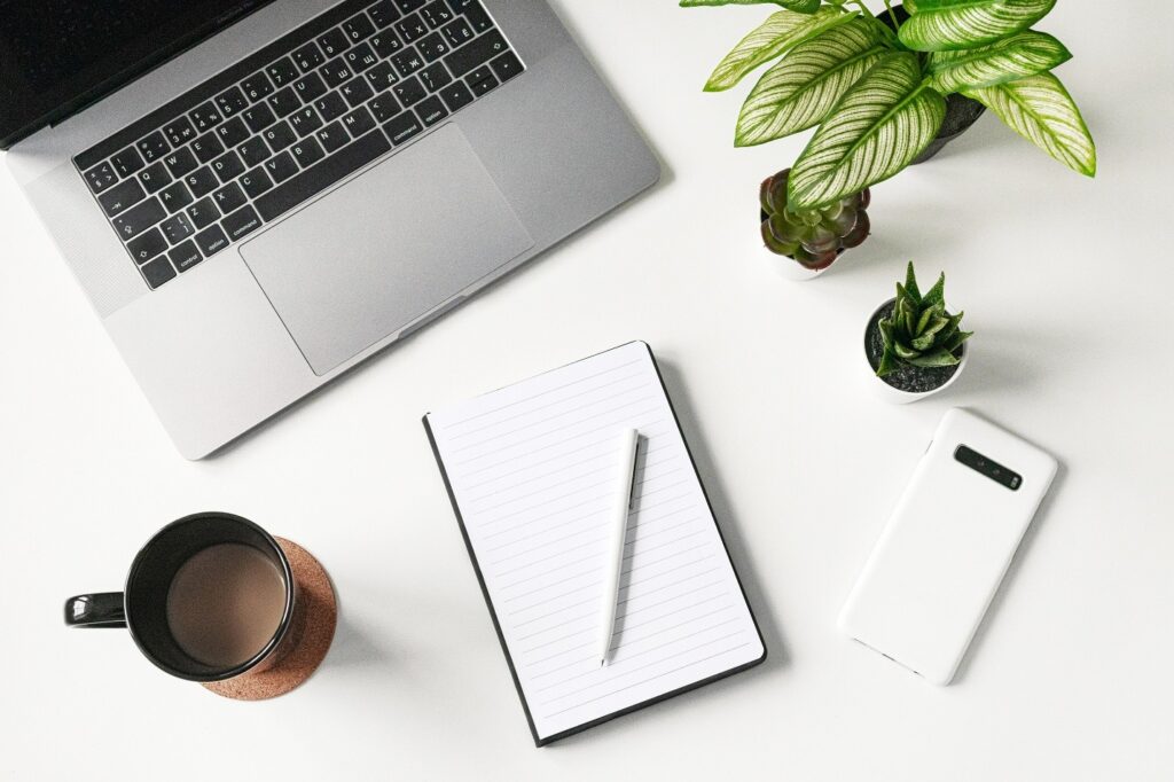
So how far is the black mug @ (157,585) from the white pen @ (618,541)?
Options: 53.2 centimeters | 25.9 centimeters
25.9 centimeters
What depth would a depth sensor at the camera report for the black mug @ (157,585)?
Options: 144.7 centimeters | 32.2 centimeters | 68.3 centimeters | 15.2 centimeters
68.3 centimeters
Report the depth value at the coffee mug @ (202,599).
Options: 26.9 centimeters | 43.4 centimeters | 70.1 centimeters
70.1 centimeters
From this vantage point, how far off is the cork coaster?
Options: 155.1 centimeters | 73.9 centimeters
73.9 centimeters
